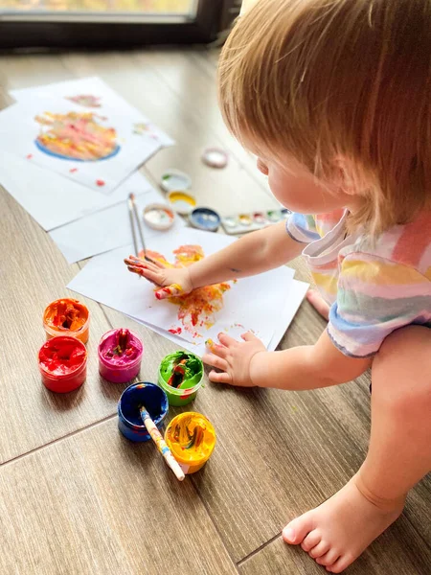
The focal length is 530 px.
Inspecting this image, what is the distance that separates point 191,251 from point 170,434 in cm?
39

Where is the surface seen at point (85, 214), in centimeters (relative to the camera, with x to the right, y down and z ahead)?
(-25, -14, 103)

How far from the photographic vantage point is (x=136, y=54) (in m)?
1.54

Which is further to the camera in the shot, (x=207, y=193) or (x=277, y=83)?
(x=207, y=193)

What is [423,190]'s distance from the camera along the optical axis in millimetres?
510

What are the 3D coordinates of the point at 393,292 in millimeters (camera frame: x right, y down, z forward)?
(200, 6, 597)

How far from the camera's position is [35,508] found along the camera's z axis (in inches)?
26.1

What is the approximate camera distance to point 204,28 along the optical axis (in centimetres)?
160

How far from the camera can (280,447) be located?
78 cm

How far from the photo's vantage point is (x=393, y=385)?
24.5 inches

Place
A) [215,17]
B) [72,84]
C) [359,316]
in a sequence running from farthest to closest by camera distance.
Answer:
[215,17], [72,84], [359,316]

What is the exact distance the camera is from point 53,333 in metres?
0.79

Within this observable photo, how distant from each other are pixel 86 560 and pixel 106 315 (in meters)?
0.37

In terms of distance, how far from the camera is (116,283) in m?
0.93

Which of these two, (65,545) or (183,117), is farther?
(183,117)

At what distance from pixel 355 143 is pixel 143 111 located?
96 cm

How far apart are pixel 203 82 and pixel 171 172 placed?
1.49 ft

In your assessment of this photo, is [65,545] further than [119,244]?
No

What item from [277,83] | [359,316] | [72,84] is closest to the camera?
[277,83]

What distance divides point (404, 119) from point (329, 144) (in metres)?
0.07

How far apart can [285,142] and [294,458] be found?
18.4 inches

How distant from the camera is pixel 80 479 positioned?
70 cm

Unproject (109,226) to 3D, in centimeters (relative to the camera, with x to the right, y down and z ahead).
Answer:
(-20, -12, 102)
